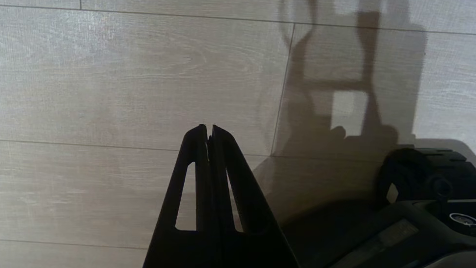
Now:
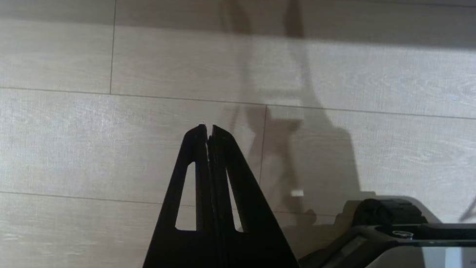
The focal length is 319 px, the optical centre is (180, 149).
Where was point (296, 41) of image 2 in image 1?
out of view
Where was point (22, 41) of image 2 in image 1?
out of view
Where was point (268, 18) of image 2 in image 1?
out of view
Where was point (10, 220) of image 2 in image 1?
out of view
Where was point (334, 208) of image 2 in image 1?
[361, 153]
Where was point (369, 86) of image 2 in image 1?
out of view
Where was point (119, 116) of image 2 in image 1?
[96, 40]
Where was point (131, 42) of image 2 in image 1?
out of view
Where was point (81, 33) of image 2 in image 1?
out of view
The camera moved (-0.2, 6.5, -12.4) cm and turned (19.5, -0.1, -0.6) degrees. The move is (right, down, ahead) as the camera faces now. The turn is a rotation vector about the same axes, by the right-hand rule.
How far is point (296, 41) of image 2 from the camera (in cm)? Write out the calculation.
Match in image 1: out of view, so can't triangulate
Estimated depth ≈ 56.9 cm
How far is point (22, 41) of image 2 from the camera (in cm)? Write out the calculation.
Match in image 1: out of view, so can't triangulate
Estimated depth ≈ 58.0 cm
